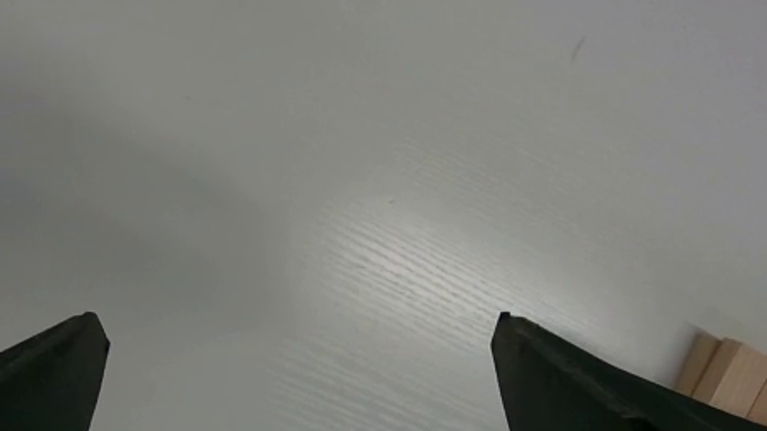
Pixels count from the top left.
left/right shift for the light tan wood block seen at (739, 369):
right by 23.5 centimeters
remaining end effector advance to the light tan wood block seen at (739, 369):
9.6 centimeters
